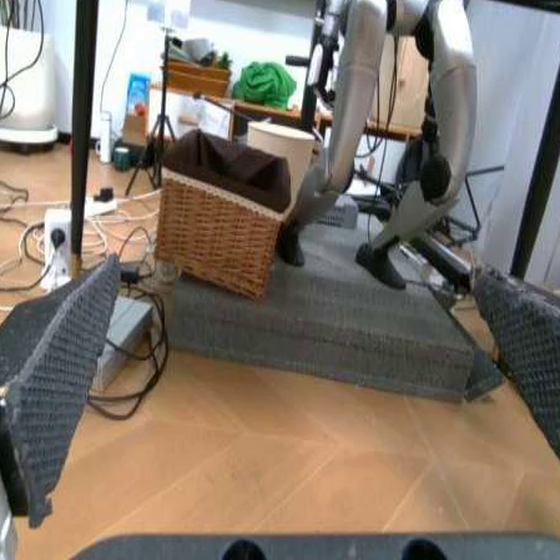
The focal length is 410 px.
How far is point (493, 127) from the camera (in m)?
1.938
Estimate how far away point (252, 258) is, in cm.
101.5
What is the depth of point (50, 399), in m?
0.078
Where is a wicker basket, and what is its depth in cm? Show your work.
Position in the image: (217, 235)
Edge pixels: (159, 214), (272, 257)
Span in pixels = sqrt((272 - 159)^2 + (257 - 214)^2) = 121 px
Real span ≈ 29.1 cm
Depth = focal length * real span / span in pixels = 410 * 29.1 / 121 = 98.6 cm
